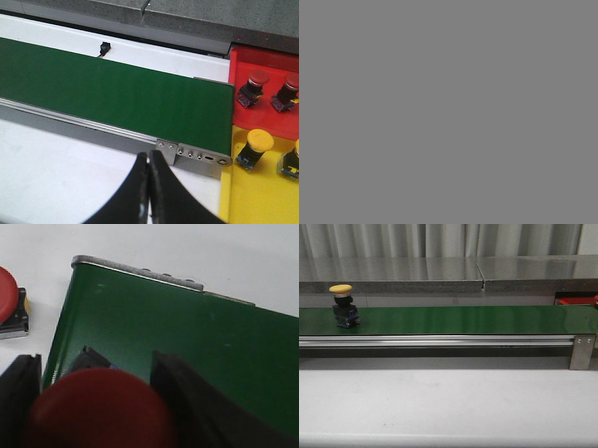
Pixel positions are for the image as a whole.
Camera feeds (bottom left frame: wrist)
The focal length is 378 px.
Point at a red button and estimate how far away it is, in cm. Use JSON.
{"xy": [102, 429], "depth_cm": 9.2}
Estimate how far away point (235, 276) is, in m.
0.309
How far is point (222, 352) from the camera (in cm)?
22.1
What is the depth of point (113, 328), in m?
0.221
